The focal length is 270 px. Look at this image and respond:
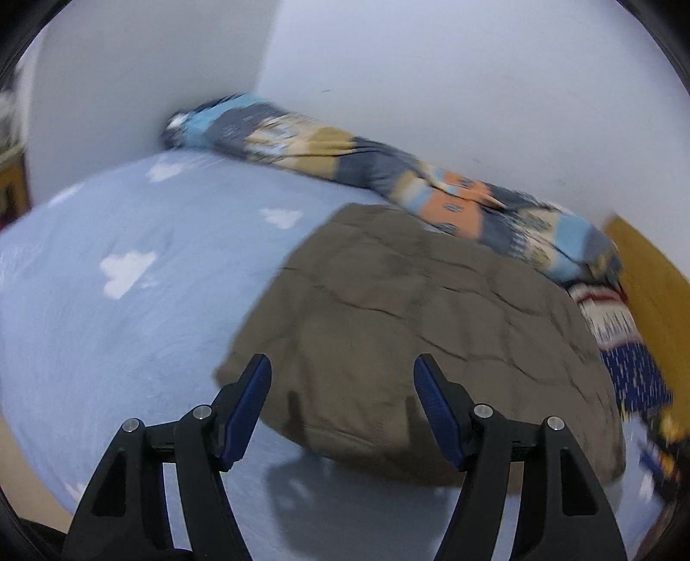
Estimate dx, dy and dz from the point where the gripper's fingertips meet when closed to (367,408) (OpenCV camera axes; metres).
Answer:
(0.017, 0.049, 0.040)

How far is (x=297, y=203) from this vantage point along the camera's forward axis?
55.6 cm

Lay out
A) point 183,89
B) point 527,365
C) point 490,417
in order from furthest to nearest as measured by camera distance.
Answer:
1. point 183,89
2. point 527,365
3. point 490,417

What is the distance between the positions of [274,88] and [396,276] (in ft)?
4.140

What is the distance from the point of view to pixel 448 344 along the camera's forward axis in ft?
0.699

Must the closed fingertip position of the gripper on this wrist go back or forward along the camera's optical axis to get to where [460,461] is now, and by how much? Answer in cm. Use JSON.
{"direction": "back", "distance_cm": 7.3}

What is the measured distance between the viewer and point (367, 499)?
0.566ft

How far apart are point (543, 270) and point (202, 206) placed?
94.0 centimetres

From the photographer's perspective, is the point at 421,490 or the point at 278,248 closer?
the point at 421,490

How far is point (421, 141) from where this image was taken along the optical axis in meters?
1.001

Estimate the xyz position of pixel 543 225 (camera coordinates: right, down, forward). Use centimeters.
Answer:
(66.7, -20.8, 67.9)

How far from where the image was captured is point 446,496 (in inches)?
7.19

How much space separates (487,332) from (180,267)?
382mm

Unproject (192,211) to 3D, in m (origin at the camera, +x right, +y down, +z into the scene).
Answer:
(-0.286, -0.146, 0.430)

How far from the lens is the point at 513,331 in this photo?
9.14 inches

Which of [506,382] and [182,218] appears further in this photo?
[182,218]

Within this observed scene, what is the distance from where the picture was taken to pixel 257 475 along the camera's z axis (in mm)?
169

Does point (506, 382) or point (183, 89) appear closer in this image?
point (506, 382)

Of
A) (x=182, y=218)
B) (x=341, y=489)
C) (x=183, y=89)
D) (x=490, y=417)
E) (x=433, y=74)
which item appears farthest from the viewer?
(x=433, y=74)

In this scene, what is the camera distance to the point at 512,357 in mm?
208

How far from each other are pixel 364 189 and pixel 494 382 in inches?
26.37

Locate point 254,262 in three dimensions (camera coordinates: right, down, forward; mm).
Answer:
(-128, -37, 368)

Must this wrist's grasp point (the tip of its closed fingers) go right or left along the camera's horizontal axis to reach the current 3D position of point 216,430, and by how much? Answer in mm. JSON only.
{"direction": "left", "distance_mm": 37}

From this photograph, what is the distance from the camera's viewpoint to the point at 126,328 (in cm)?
22.5

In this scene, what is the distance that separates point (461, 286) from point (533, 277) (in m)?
0.141

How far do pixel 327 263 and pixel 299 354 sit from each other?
0.107m

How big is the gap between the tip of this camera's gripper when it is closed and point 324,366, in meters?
0.060
